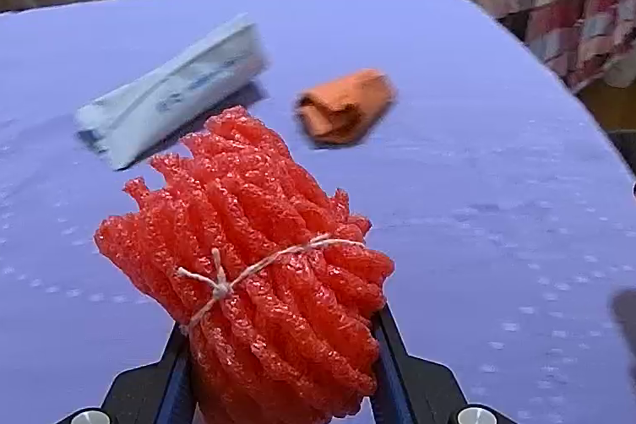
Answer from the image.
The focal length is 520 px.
To drag the flattened white-and-blue tube seen at (178, 89) away from the crumpled orange wrapper seen at (347, 106), should I pull it leftward in the picture?
yes
Approaching the flattened white-and-blue tube seen at (178, 89) to sweep it over to the crumpled orange wrapper seen at (347, 106): come at it from the left or right, in camera terms?
left
